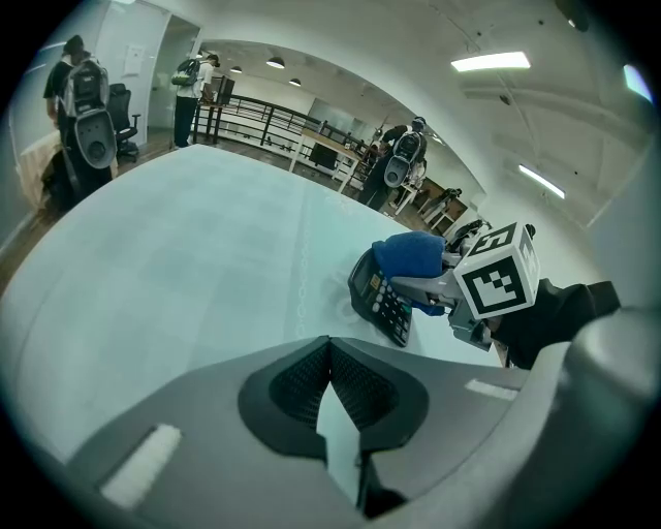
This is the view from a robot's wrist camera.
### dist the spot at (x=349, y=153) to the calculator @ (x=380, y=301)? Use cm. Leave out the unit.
254.4

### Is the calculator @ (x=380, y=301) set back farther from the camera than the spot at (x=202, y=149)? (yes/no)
no

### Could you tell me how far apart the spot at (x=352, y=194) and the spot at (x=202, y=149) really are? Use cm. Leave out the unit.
291.5

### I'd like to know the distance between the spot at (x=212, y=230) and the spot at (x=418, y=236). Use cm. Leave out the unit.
31.7

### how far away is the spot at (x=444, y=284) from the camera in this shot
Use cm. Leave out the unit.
17.6

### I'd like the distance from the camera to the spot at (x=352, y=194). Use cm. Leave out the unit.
296.1

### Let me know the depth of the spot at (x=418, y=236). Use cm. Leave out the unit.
22.0

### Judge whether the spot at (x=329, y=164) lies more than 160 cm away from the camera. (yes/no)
yes

